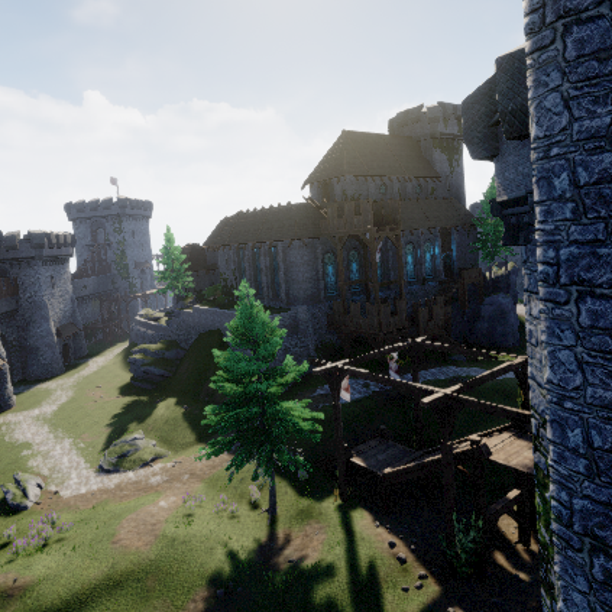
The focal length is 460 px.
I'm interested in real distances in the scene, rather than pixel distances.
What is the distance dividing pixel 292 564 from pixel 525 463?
9.81m

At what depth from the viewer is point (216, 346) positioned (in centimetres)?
4229

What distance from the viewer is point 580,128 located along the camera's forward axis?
6.05 metres

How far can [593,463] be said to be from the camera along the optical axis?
6778mm

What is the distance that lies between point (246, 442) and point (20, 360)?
1819 inches

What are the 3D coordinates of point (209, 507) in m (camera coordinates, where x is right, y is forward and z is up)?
(-4.90, 24.36, -9.97)

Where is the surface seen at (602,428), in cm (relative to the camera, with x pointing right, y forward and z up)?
(405, 659, -163)

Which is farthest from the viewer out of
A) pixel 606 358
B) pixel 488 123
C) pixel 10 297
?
pixel 10 297

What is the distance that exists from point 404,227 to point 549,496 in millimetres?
36436

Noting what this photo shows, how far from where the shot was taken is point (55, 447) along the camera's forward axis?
34942 millimetres

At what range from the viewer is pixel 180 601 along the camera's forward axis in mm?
18697

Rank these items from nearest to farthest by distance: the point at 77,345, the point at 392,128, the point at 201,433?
the point at 201,433 < the point at 392,128 < the point at 77,345

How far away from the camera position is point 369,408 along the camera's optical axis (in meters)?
31.4

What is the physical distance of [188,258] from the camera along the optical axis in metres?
59.1

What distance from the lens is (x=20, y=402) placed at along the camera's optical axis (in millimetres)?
46364

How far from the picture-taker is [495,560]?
19770mm

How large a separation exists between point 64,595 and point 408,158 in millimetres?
49491

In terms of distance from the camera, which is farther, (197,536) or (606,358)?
(197,536)

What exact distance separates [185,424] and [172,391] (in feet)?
29.4

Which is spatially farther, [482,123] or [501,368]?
[501,368]

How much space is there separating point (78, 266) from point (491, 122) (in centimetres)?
7579

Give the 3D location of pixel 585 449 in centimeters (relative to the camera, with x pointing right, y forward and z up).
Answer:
(393, 683, -197)

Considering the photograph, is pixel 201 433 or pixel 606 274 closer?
pixel 606 274
